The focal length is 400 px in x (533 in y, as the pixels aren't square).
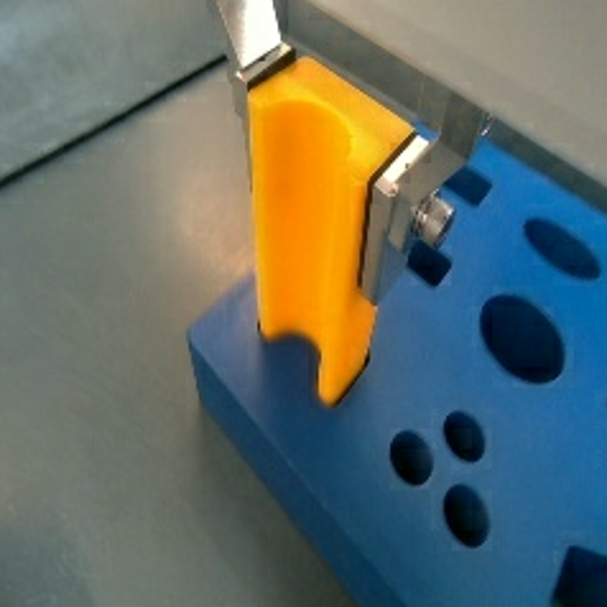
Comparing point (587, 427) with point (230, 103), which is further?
point (230, 103)

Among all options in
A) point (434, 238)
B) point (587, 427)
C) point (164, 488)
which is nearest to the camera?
point (434, 238)

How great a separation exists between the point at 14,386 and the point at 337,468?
19.0 centimetres

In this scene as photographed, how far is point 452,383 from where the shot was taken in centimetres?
18.5

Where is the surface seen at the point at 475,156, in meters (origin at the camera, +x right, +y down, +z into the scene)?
(0.118, -0.076, 0.273)

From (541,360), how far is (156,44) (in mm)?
374

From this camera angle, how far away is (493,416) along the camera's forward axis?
0.582 ft

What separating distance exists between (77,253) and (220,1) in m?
0.209

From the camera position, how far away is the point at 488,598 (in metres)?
0.142

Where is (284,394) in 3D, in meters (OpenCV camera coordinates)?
(-0.008, 0.030, 0.177)

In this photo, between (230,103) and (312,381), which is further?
(230,103)

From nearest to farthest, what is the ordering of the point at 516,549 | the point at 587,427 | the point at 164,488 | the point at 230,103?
the point at 516,549 → the point at 587,427 → the point at 164,488 → the point at 230,103

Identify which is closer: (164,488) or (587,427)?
(587,427)

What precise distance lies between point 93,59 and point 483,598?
0.396 metres

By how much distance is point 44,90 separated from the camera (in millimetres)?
320

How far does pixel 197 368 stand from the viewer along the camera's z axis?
0.652ft

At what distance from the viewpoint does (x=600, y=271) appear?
0.227m

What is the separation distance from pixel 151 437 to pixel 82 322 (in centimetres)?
8.0

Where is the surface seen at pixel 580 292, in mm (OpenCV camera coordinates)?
(152, -5, 218)

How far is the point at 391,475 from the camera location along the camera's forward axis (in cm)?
16.2

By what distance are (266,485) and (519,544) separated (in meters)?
0.113

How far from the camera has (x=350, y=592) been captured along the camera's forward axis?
0.179 m

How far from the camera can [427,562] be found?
0.147m
